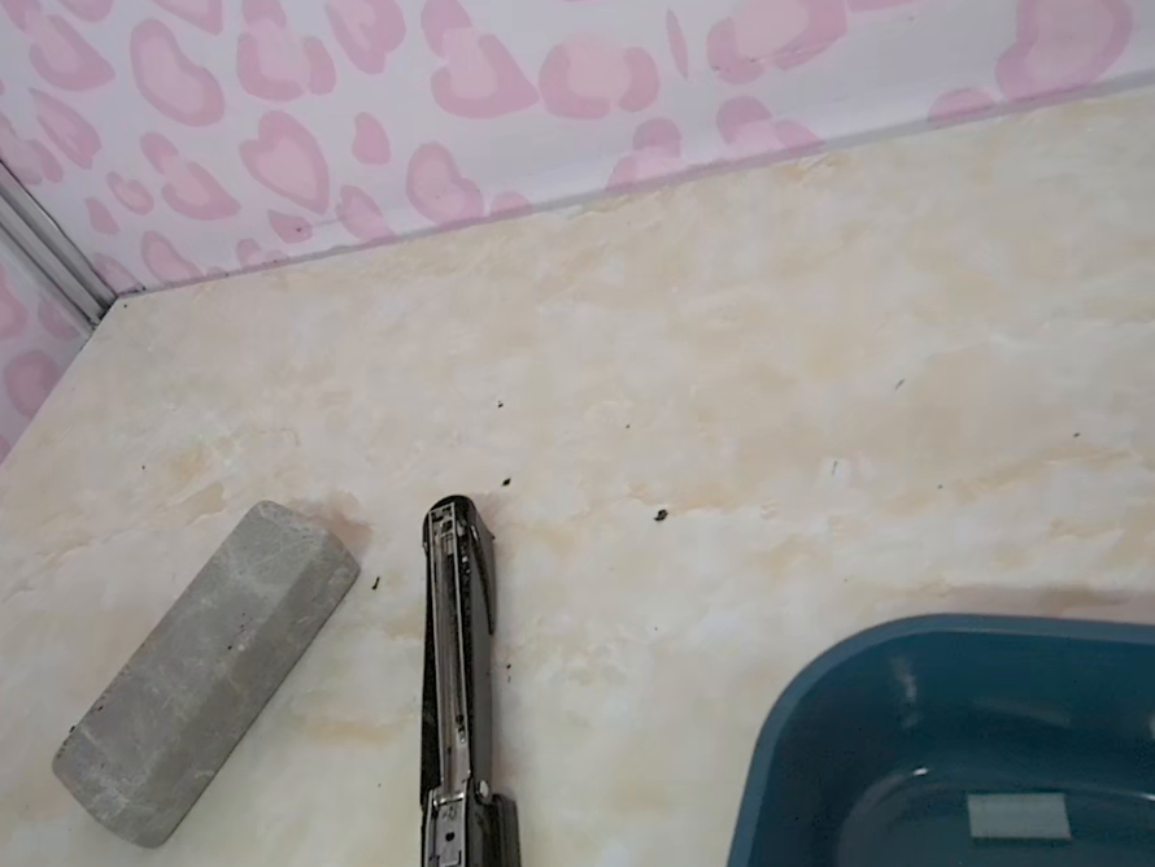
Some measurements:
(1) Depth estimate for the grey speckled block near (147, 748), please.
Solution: roughly 392 mm
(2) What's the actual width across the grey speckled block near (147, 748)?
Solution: roughly 68 mm
